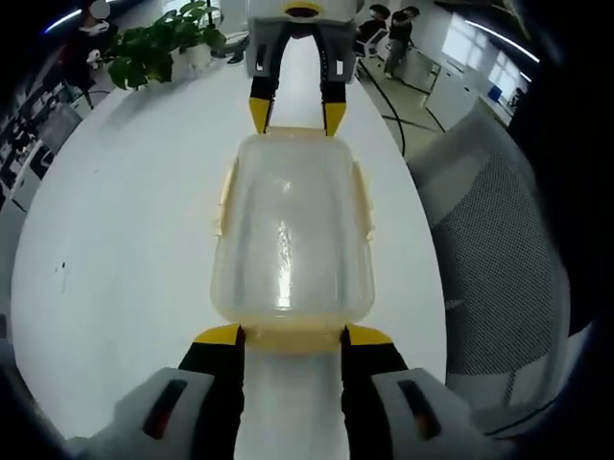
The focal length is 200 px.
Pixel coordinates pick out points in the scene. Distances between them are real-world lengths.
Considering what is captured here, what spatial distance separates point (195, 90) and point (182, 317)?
520 mm

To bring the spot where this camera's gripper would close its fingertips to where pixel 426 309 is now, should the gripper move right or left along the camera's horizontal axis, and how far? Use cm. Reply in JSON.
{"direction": "right", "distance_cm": 14.4}

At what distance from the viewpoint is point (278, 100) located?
13.67 inches

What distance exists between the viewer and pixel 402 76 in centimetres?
238.7

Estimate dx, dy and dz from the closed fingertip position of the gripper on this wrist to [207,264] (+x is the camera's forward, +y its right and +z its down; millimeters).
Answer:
(70, -96, -17)

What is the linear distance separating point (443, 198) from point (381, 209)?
0.12m

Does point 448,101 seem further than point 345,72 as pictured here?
Yes

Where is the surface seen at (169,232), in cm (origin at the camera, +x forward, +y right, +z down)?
(20.6, -15.9, 0.1)

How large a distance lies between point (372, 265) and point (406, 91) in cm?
347.3

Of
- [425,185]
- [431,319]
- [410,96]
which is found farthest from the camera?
[410,96]

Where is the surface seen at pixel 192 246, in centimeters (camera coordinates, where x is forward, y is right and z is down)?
(20.1, -12.2, 1.7)

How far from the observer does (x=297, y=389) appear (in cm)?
14.6

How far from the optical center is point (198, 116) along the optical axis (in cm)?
31.4

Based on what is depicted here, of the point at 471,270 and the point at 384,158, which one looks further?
the point at 384,158

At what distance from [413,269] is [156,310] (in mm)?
293

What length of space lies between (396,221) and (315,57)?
2.205ft

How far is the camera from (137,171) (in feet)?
0.81

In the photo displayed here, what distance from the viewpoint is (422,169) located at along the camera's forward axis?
0.28 m

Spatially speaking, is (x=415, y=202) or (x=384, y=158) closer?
(x=415, y=202)

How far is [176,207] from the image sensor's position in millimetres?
221

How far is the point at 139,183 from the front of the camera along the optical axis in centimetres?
23.5

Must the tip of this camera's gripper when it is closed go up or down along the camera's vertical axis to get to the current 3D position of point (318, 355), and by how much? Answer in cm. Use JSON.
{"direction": "down", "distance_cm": 6.5}

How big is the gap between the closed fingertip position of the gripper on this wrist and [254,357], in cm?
8.5

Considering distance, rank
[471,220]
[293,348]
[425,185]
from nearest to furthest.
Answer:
[293,348] → [471,220] → [425,185]

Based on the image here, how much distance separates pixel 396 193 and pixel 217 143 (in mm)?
279

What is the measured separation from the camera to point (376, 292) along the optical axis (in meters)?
0.20

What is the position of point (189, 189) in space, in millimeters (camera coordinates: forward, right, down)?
(234, -149, -56)
